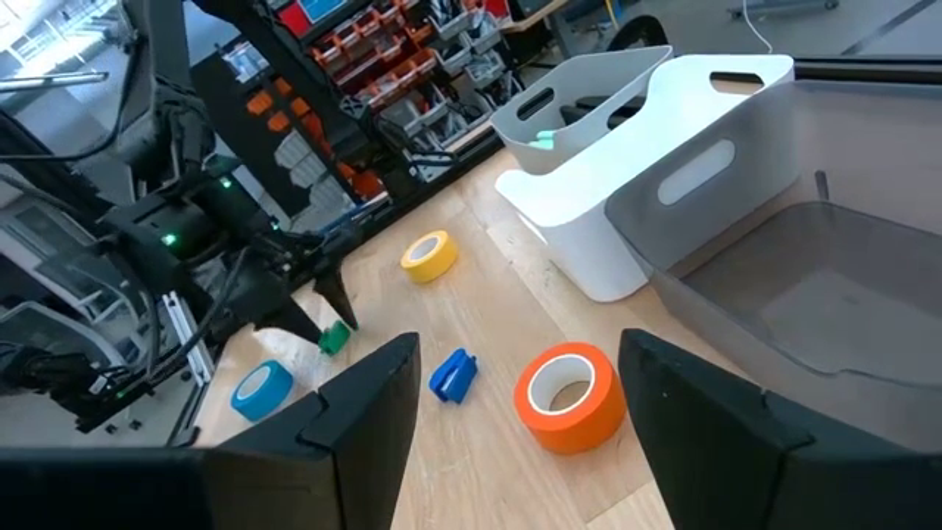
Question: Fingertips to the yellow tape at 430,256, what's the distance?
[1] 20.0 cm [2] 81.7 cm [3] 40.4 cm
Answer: [3] 40.4 cm

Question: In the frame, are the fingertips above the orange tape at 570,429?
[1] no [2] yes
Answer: [2] yes

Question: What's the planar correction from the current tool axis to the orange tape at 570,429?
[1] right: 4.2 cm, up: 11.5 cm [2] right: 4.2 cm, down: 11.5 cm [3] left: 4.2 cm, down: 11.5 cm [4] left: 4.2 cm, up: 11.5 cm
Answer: [2] right: 4.2 cm, down: 11.5 cm

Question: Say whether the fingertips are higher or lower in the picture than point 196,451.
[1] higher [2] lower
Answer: [1] higher

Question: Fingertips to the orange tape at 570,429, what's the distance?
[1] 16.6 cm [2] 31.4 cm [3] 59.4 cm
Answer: [1] 16.6 cm

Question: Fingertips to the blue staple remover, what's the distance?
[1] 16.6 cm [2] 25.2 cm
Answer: [2] 25.2 cm

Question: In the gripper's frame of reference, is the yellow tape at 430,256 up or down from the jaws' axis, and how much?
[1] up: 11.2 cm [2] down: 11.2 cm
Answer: [2] down: 11.2 cm

